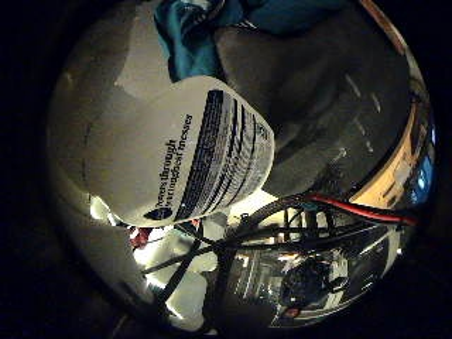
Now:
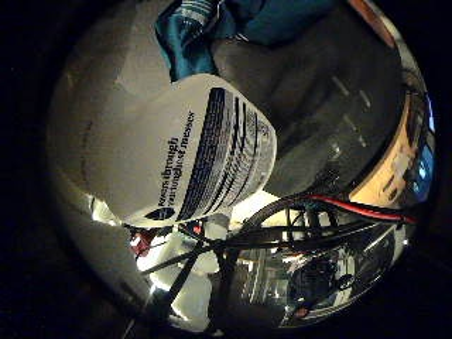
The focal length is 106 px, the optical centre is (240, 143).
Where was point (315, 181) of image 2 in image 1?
[316, 182]
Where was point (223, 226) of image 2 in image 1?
[221, 224]
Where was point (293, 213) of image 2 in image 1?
[291, 212]
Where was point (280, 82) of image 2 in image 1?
[289, 77]
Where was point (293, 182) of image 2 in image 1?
[294, 183]
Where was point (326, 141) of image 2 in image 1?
[333, 143]
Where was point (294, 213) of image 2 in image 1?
[292, 212]
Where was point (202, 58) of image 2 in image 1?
[204, 47]
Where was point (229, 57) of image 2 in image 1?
[234, 46]
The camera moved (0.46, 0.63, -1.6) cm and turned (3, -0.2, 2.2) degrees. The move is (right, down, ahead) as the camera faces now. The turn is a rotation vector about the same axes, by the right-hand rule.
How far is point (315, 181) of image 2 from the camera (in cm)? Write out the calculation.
Match in image 1: (316, 182)
Lens distortion: too large to triangulate
Estimated depth ≈ 23.8 cm
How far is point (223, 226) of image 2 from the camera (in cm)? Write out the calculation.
Match in image 1: (221, 224)
Lens distortion: too large to triangulate
Estimated depth ≈ 28.9 cm
